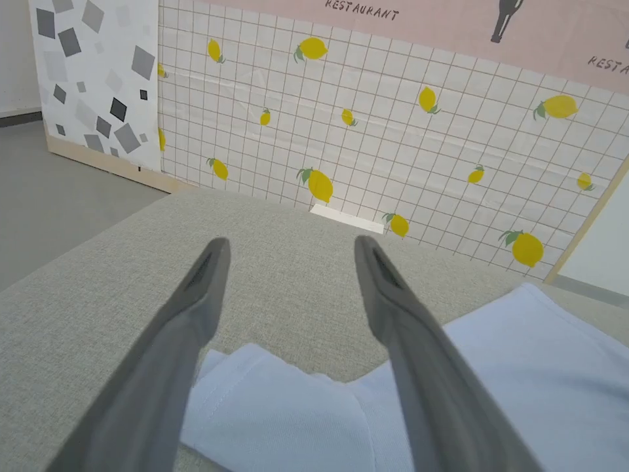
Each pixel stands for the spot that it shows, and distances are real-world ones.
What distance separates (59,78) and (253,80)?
2.519ft

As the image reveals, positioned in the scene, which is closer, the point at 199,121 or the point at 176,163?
the point at 199,121

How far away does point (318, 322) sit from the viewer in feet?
0.92

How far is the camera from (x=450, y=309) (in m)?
0.34

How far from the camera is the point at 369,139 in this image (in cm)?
88.5

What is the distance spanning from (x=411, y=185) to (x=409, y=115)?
18.9 centimetres

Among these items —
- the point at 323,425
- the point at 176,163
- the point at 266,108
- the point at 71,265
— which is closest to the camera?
the point at 323,425

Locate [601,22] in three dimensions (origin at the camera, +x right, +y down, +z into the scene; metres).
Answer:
(0.597, -0.443, 0.671)

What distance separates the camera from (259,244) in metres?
0.37

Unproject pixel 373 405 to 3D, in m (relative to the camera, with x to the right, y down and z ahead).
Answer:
(0.040, 0.117, 0.228)

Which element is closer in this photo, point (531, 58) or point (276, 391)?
point (276, 391)

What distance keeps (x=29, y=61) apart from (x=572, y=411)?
206.0 centimetres

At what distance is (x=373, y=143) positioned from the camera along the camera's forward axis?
2.906 feet

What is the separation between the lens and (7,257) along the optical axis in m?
0.73

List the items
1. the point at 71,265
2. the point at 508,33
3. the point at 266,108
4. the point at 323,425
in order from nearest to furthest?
1. the point at 323,425
2. the point at 71,265
3. the point at 508,33
4. the point at 266,108

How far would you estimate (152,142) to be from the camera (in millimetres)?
1050

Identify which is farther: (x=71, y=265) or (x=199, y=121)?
(x=199, y=121)

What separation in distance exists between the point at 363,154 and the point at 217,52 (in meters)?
0.51

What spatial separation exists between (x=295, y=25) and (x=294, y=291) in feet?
2.50

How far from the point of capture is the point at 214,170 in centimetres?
104.6

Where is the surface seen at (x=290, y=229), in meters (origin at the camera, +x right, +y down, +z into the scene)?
(-0.032, -0.010, 0.414)

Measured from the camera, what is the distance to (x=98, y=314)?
9.57 inches

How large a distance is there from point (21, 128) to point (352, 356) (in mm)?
1967
